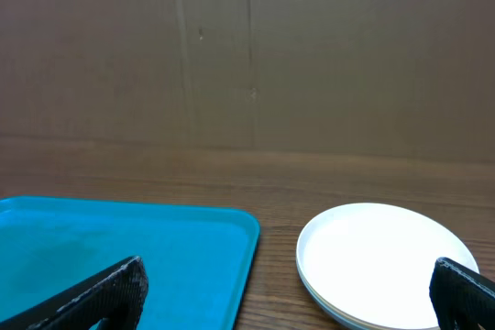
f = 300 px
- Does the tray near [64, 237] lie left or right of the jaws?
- It's left for the tray near [64, 237].
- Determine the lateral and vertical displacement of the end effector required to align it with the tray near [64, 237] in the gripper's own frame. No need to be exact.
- The in-plane displacement from the gripper axis to the tray near [64, 237] amounts to 29 cm to the left and 17 cm down.
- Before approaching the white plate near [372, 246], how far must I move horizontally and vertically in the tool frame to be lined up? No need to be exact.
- Move the gripper 10 cm to the right and 17 cm down.
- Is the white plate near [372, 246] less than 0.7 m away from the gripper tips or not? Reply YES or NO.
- YES
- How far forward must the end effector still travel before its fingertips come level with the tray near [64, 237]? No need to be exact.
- Something like 23 cm.
